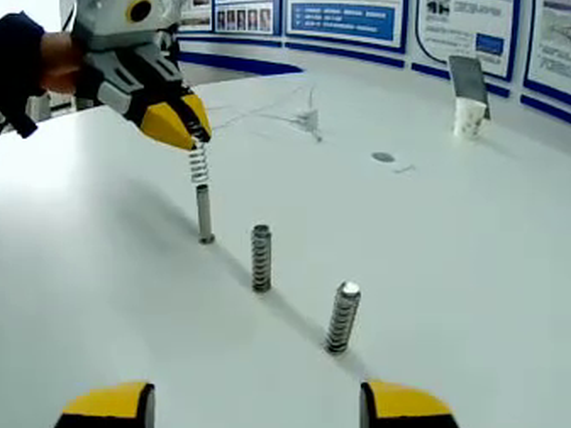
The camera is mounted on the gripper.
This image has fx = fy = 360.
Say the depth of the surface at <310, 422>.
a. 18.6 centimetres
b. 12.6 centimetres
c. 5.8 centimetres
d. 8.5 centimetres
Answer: a
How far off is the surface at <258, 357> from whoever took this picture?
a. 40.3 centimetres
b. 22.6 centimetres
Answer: b
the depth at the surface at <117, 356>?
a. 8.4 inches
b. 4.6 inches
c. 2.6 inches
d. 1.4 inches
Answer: a
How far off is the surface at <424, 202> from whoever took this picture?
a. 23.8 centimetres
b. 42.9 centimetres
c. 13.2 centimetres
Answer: b
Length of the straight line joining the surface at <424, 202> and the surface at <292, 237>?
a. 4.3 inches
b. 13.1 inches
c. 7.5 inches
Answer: c
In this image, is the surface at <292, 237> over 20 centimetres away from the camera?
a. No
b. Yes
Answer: b
